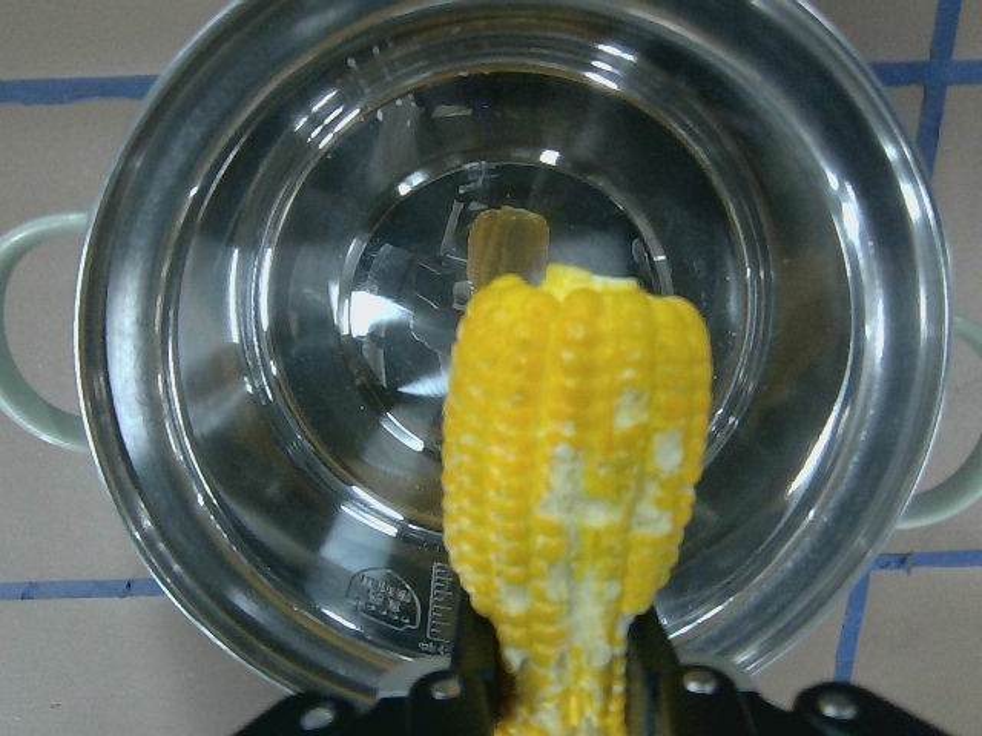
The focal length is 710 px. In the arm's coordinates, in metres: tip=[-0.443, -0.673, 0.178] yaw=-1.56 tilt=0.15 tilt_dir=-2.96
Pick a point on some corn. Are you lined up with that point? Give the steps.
Corn: pixel (577, 410)
Where the gripper would land: (550, 625)
Error right in the image ≈ 0.003 m
Error up in the image ≈ 0.058 m
Image right, in the arm's axes = (cos(yaw), sin(yaw)) = (cos(-1.56), sin(-1.56)) = (0.011, -1.000)
Image up, in the arm's axes = (-sin(yaw), cos(yaw)) = (1.000, 0.011)
Move = error right × image right + error up × image up = 0.003 × (0.011, -1.000) + 0.058 × (1.000, 0.011) = (0.058, -0.002) m
New position = tip + move = (-0.443, -0.673) + (0.058, -0.002) = (-0.385, -0.675) m
Distance to move = √(0.058² + (-0.002)²) = 0.058 m
Lined up (within 0.02 m)? 0.058 ≥ 0.02, so no
